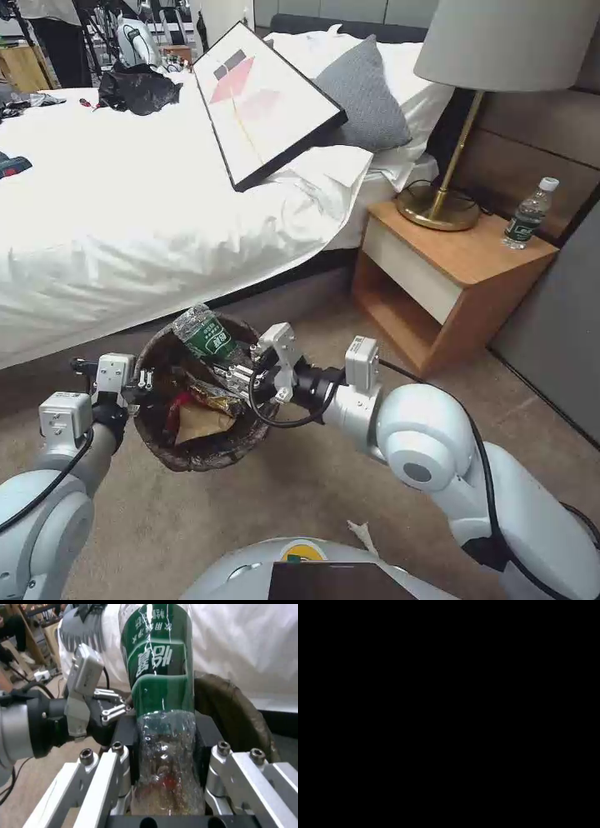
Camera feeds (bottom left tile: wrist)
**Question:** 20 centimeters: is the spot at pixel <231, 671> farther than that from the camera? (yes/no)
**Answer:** Yes

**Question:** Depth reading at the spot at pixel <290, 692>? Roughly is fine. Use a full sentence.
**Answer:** Seen from the camera, the spot at pixel <290, 692> lies at a depth of 33 centimeters.

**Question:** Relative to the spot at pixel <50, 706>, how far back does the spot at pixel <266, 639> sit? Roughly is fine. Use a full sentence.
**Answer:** Relative to the camera, the spot at pixel <266, 639> is deeper than the spot at pixel <50, 706> by 6 centimeters.

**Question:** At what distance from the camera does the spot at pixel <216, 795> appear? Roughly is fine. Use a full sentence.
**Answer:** The z-distance from the camera to the spot at pixel <216, 795> is 9 centimeters.

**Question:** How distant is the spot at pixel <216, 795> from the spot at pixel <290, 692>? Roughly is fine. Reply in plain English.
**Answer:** Straight-line distance, the spot at pixel <290, 692> to the spot at pixel <216, 795>: 37 centimeters.

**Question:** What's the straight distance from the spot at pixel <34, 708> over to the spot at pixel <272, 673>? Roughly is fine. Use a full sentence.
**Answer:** Measured point to point, the spot at pixel <34, 708> and the spot at pixel <272, 673> are 48 centimeters apart.

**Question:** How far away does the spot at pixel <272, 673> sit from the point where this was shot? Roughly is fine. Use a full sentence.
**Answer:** In camera coordinates, the spot at pixel <272, 673> has a depth of 34 centimeters.

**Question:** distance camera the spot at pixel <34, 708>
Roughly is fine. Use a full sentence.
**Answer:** The range from the camera to the spot at pixel <34, 708> is 24 centimeters.

